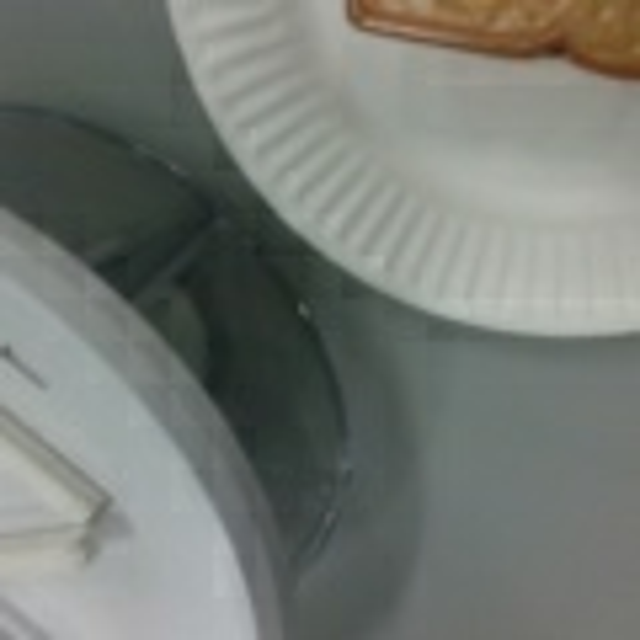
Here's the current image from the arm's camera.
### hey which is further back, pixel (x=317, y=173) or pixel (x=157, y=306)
Pixel (x=157, y=306).

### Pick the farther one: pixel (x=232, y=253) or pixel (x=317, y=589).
Pixel (x=317, y=589).

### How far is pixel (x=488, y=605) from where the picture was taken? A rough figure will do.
0.33 metres.

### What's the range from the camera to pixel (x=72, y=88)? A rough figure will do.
0.29 metres.

